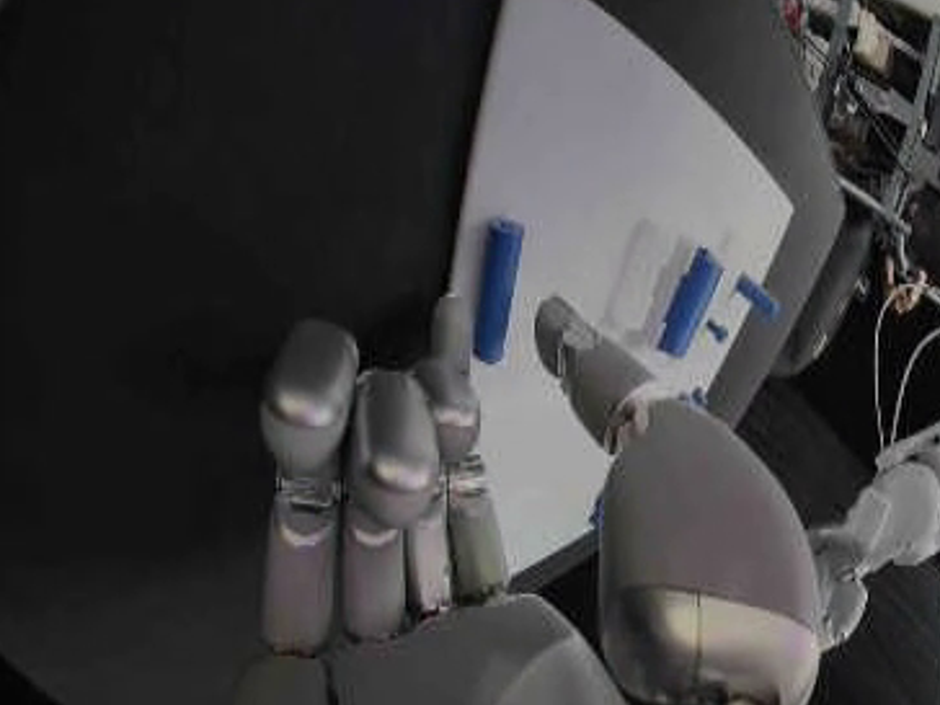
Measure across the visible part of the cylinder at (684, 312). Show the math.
Real span ≈ 6.0 cm
Opposite edges: (667, 351), (711, 255)
Span in the image = √((711 − 667)² + (351 − 255)²) = 106 px
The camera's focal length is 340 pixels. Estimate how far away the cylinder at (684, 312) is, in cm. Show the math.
Distance = focal length × real span ÷ span in the image = 340 × 6.0 ÷ 106 = 19.2 cm
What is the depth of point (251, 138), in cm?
7.5
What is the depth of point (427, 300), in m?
0.141
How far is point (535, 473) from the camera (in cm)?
25.9
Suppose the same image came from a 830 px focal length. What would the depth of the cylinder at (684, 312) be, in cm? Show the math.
Distance = focal length × real span ÷ span in the image = 830 × 6.0 ÷ 106 = 47.0 cm
